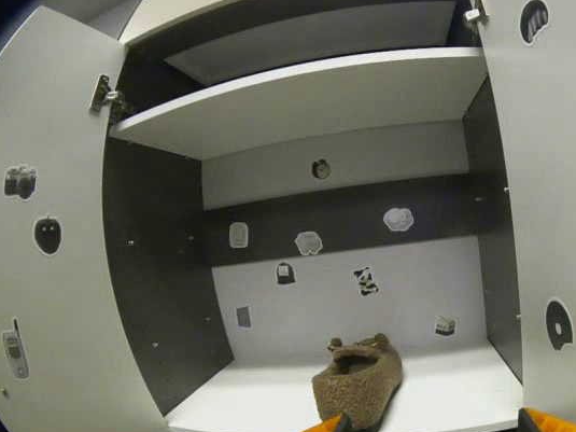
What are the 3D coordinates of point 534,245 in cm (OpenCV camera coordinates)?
(19.8, 2.4, 22.8)

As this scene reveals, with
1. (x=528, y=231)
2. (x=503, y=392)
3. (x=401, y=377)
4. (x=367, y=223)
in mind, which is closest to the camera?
(x=528, y=231)

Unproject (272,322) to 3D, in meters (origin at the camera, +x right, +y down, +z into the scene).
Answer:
(-0.040, 0.237, 0.672)

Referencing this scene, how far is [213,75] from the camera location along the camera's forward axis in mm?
723

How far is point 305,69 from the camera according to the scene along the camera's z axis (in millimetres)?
398

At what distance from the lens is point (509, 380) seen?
343 millimetres

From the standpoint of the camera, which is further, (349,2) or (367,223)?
(367,223)

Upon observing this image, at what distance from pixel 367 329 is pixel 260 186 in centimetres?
37.8

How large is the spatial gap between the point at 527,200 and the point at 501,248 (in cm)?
18.9

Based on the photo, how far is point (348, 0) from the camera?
472mm

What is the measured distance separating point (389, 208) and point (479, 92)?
11.40 inches

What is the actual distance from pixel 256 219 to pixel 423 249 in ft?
1.087

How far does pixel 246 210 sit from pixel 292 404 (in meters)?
0.414

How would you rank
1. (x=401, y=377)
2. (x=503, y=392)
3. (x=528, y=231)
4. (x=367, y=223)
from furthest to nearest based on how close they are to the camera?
(x=367, y=223) → (x=401, y=377) → (x=503, y=392) → (x=528, y=231)

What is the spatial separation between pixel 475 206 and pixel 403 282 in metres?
0.210

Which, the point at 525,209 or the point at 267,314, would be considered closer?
the point at 525,209

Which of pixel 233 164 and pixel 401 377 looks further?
pixel 233 164

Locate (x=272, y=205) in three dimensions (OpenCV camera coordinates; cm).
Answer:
(-3.0, -2.4, 68.4)

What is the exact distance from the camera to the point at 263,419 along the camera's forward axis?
1.347 ft

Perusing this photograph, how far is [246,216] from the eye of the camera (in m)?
0.698

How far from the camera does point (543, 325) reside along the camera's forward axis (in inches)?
8.36

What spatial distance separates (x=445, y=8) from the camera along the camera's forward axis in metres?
0.470

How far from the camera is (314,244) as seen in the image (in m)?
0.655
